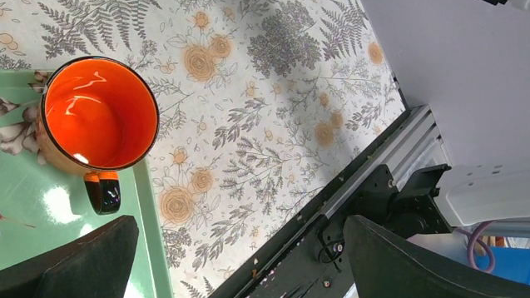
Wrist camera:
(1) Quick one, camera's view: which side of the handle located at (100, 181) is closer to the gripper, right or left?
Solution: right
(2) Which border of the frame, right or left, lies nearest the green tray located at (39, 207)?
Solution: left
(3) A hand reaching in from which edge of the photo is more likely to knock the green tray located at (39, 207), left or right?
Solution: left
